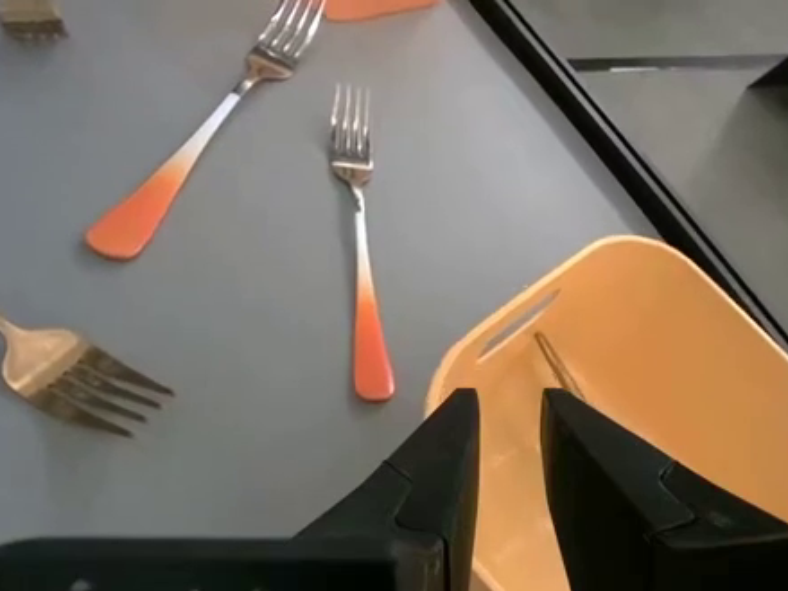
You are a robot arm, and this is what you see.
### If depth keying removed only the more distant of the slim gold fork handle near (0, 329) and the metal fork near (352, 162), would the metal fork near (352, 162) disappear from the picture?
Yes.

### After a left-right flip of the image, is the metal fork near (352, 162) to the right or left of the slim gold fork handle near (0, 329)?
Left.

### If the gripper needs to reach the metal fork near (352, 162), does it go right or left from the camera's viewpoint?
Left.

